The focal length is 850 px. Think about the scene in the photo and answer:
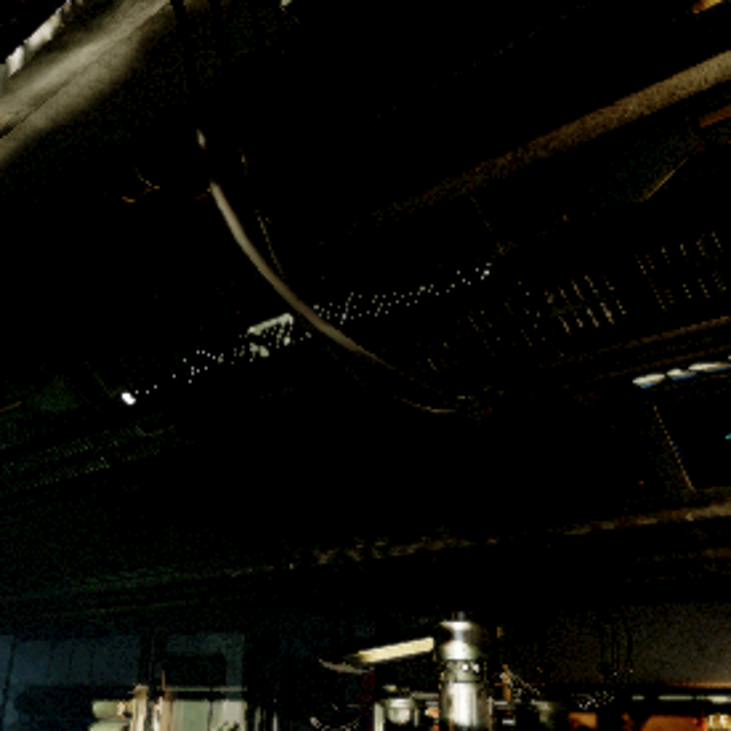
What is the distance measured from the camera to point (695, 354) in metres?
4.73

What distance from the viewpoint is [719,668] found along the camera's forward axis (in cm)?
640

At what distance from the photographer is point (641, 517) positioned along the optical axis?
5.80 m

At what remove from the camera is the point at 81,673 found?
37.4ft

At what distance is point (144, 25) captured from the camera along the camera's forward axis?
3.29 metres

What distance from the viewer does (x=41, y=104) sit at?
373cm

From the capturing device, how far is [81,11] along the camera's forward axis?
9.55 feet

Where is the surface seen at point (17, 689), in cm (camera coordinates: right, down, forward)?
(-518, 474, 1252)

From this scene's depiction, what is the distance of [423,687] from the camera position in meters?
8.04

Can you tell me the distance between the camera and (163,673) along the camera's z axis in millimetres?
10325
